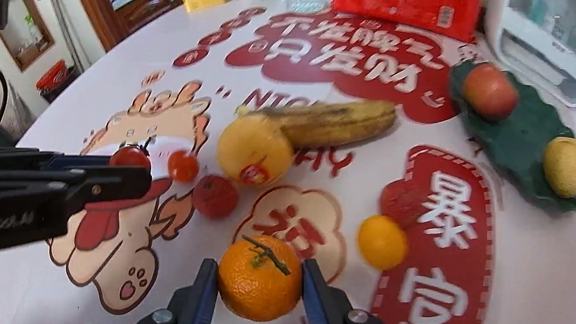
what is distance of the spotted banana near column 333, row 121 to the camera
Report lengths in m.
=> 0.199 meters
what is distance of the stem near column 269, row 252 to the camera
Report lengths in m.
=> 0.109 meters
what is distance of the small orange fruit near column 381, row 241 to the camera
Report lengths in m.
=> 0.147 meters
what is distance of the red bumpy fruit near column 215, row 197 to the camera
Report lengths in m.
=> 0.185 meters
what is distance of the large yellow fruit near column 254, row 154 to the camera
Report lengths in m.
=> 0.173 meters
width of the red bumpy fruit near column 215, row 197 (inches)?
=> 1.3 inches
